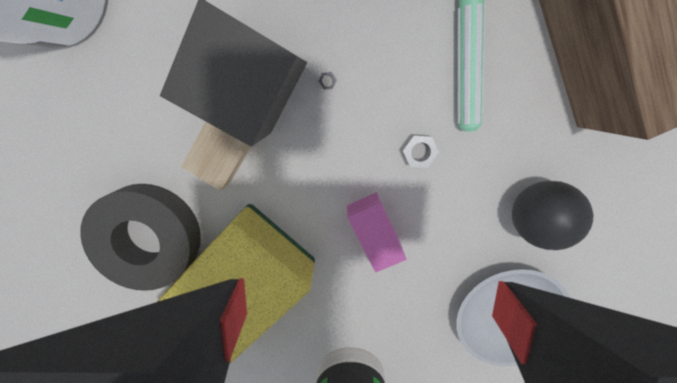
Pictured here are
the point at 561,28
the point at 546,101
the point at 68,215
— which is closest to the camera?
the point at 561,28

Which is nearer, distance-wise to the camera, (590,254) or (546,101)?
(546,101)

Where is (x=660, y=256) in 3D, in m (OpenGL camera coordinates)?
(0.226, -0.046, -0.243)

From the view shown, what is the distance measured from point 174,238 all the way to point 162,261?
0.78 inches

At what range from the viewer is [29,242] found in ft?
0.814

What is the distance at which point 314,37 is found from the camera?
0.205 meters

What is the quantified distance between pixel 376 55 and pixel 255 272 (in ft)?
0.489

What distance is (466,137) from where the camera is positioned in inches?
8.70

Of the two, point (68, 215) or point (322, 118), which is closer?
point (322, 118)

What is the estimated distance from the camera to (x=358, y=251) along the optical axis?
0.246 m

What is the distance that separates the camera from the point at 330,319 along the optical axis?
0.263m

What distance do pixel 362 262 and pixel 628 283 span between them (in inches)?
7.59

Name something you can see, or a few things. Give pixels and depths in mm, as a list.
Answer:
- sponge [261,267]: 206 mm
- nut [321,80]: 207 mm
- block [375,232]: 217 mm
- ball [552,215]: 194 mm
- screwdriver [470,63]: 196 mm

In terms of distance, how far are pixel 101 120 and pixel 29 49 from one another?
0.183ft

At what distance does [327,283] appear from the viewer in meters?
0.254

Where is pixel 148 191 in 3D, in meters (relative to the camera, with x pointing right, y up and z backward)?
(-0.121, 0.000, -0.221)

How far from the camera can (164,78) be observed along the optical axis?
21.3cm

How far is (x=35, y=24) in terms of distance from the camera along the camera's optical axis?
168 millimetres
